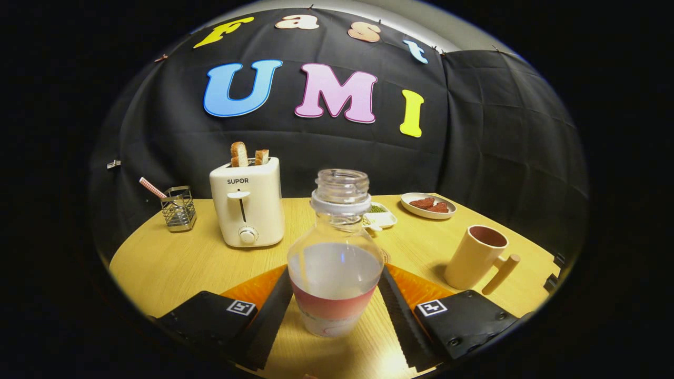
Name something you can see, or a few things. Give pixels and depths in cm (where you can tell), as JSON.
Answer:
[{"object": "white toaster", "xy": [247, 208], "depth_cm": 24.0}, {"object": "small white dish", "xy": [380, 216], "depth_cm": 44.1}, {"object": "clear bottle", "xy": [336, 263]}, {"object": "wooden table", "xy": [174, 263]}, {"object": "round coaster", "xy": [386, 257]}, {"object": "beige cup", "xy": [476, 258], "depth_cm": 16.0}]

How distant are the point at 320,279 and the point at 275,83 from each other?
689 mm

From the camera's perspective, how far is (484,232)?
20.3 cm

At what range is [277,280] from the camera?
109 millimetres

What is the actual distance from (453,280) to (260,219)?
32.5cm

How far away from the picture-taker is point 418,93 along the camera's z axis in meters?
0.711

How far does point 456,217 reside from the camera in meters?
0.473

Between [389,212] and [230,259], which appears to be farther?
[389,212]

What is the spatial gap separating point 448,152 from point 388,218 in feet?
2.796

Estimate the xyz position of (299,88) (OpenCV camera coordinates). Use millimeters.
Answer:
(-152, -462, 510)

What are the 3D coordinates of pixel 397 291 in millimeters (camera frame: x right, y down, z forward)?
(37, 71, 91)

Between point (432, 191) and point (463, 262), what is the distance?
0.917 m

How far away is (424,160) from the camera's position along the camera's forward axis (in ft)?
2.857

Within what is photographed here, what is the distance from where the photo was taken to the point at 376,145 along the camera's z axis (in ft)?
2.359

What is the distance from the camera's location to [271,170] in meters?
0.249

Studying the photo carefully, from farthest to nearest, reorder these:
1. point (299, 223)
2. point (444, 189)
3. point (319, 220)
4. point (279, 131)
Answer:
point (444, 189)
point (279, 131)
point (299, 223)
point (319, 220)

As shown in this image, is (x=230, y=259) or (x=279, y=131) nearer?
(x=230, y=259)

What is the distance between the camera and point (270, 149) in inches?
22.01
